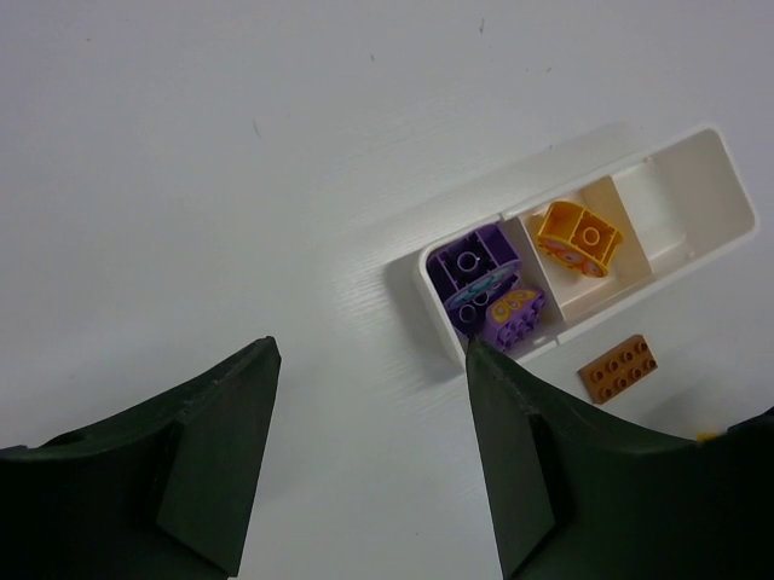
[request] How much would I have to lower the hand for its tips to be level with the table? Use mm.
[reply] 203 mm.
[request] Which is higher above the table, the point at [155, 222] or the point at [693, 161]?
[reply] The point at [693, 161].
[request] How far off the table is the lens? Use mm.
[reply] 352 mm.
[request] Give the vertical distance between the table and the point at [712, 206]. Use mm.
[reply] 34 mm.
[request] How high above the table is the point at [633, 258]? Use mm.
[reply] 29 mm.
